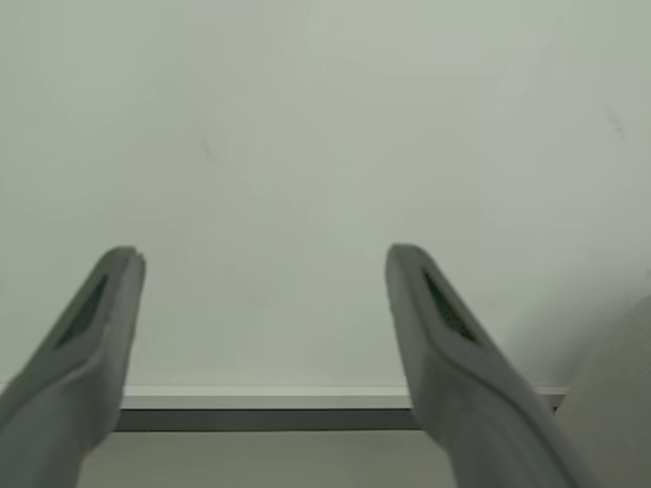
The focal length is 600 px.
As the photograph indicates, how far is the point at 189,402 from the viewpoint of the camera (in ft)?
2.332

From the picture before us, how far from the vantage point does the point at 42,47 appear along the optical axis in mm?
477

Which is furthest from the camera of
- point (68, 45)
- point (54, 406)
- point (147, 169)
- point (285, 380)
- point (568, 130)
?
point (285, 380)

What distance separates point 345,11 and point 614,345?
0.436 meters

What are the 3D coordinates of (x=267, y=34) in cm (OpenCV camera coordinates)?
(-5.2, -18.7, 52.3)

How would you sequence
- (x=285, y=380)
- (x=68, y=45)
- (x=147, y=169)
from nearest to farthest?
(x=68, y=45)
(x=147, y=169)
(x=285, y=380)

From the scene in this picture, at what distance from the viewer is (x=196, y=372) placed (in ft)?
2.315

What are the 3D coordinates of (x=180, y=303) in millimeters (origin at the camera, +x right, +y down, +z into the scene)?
(-160, 66, 649)

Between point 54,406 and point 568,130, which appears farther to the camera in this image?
point 568,130

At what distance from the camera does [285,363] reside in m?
0.732

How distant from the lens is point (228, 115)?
552 millimetres

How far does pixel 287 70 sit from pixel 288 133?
6.2 centimetres

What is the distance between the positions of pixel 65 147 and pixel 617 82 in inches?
21.84

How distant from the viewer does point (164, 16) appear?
492 millimetres

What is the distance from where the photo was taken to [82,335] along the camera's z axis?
0.268 feet

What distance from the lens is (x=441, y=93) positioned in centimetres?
59.6

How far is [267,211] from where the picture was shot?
24.27 inches

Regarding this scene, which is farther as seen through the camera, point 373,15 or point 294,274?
point 294,274

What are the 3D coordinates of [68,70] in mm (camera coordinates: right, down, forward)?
(-225, -152, 493)

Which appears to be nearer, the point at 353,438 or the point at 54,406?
the point at 54,406

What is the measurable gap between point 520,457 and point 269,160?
0.532 m

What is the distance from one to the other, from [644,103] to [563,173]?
0.106 metres

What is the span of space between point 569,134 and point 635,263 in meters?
0.222
